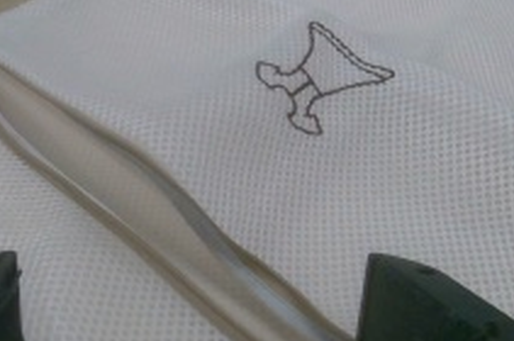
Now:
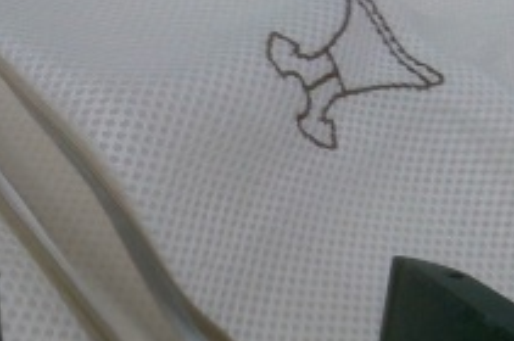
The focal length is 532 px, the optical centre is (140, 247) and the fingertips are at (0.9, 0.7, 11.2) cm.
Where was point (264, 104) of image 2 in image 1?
[261, 109]
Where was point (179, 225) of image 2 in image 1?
[216, 195]
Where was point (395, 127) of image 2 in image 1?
[365, 113]
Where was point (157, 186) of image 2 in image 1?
[195, 170]
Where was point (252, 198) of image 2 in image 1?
[265, 174]
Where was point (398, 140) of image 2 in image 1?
[369, 121]
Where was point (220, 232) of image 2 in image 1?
[246, 199]
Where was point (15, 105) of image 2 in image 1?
[84, 141]
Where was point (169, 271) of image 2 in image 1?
[215, 224]
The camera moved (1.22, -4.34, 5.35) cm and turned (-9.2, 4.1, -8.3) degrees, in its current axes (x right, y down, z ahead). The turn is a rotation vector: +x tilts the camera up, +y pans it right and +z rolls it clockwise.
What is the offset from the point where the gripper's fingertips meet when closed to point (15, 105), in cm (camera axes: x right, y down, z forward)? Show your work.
Match in image 1: (84, 141)
Lens distortion: small
With the camera's turn undone = (84, 141) rotated by (9.2, -4.1, 8.3) degrees = (65, 37)
Parallax in y = 37 - 105 = -68 px
Pixels from centre = 37 - 247 = -210 px
Depth = (focal length · move down - pixels from centre · move ahead) / parallax = (532 · (-4.34) - (-210) · 5.35) / (-68) = (-2308.88 - (-1123.5)) / (-68) = -1185.38 / (-68) = 17.4 cm
Right of the camera = (x - centre x) · depth / focal length = (15 - 140) · 17.4 / 532 = -4.1 cm
Down from the camera = (y - centre y) · depth / focal length = (105 - 247) · 17.4 / 532 = -4.6 cm
Offset = (right, down, depth) - fingertips = (-4.1, -4.6, 17.4) - (0.9, 0.7, 11.2) = (-5.0, -5.3, 6.2) cm
Between the fingers? no
